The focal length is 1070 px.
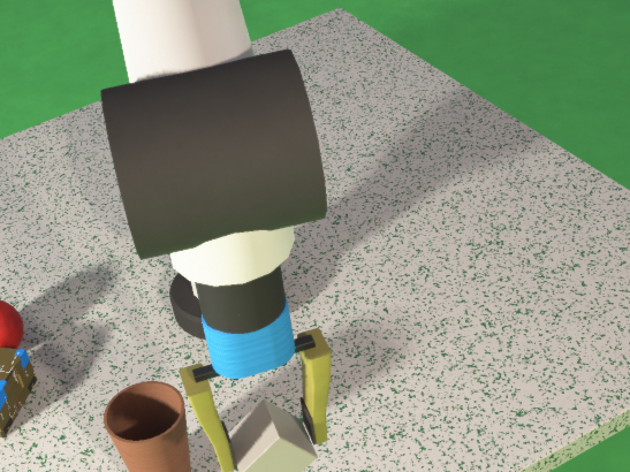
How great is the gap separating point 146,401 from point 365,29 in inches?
36.93

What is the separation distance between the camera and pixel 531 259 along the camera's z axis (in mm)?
1309

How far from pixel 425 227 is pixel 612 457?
0.715 metres

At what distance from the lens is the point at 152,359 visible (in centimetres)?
124.2

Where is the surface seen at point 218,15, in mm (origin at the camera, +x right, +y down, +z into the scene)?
(-59, -135, 653)

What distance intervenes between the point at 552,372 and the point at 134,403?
0.446m

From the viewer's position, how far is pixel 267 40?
182.6cm

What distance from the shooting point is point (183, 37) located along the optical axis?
637mm

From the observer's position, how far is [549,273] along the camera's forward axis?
1.286 metres

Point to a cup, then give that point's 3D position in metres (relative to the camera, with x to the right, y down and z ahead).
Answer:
(146, 419), at (-0.172, 0.189, 1.089)

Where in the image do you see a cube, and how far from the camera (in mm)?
(271, 446), 766 mm

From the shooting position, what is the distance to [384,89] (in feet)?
5.439

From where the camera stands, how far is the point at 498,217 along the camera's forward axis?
1380 mm

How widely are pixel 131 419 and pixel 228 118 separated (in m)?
0.565

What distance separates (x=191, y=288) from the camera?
1281 millimetres

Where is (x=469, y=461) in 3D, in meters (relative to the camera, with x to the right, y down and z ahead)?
(0.154, 0.225, 1.079)
